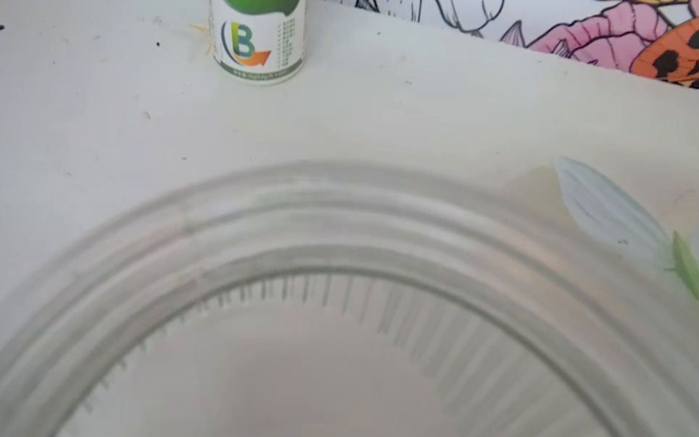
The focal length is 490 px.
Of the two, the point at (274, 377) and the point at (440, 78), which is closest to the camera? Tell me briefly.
That's the point at (274, 377).
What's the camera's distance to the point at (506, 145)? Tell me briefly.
Looks like 253 mm.
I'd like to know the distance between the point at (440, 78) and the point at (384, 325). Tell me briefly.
approx 139 mm
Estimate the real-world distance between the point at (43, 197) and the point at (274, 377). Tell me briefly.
My estimate is 130 mm.
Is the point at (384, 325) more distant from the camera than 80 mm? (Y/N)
Y
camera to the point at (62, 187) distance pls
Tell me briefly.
Its depth is about 208 mm.
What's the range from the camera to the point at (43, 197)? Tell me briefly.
The point at (43, 197) sits about 204 mm away.
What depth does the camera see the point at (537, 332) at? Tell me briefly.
Its depth is about 200 mm.
